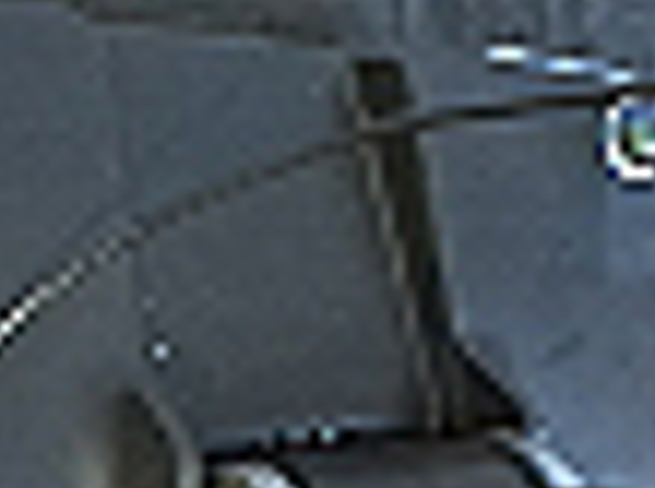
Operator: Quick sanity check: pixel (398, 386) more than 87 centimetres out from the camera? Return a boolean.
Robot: False
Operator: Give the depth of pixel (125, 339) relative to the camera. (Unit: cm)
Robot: Around 53.2 centimetres
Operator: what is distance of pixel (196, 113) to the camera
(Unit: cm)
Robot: Around 65.0 centimetres
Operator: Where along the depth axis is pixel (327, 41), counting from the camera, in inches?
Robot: Around 39.4 inches
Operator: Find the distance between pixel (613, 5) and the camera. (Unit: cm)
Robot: Around 116.1 centimetres
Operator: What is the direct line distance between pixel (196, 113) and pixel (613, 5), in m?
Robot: Around 0.661 metres
